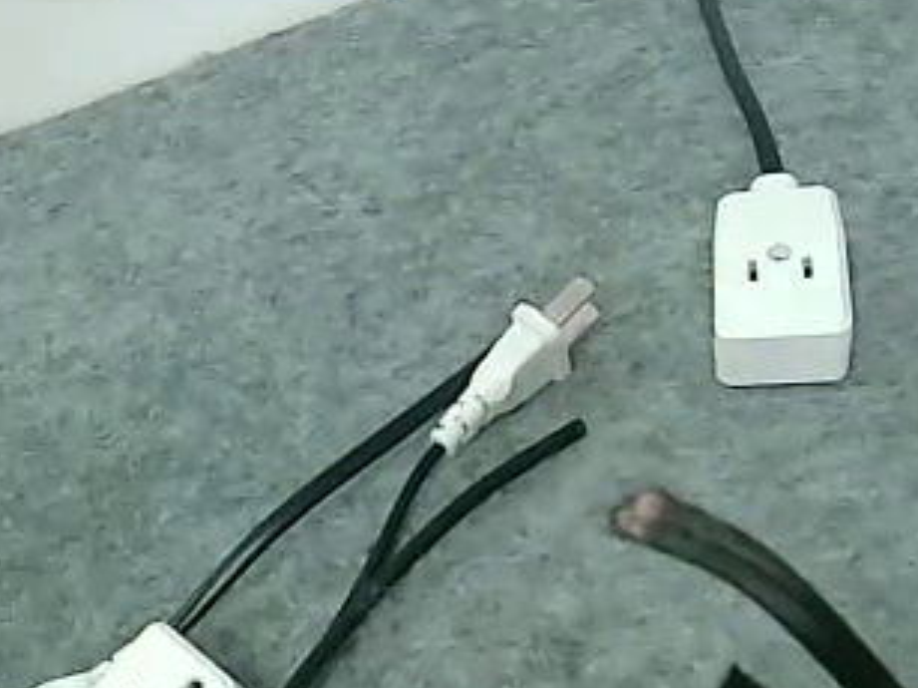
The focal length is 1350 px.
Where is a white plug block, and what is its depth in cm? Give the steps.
Pixel: (781, 264)
Edge pixels: (716, 279), (850, 279)
Size in the image = 850 - 716 = 134 px
Actual size ~ 2.9 cm
Depth = focal length * actual size / size in the image = 1350 * 2.9 / 134 = 29.2 cm
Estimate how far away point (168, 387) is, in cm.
36.9
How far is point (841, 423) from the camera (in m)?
0.306
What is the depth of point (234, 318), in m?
0.379
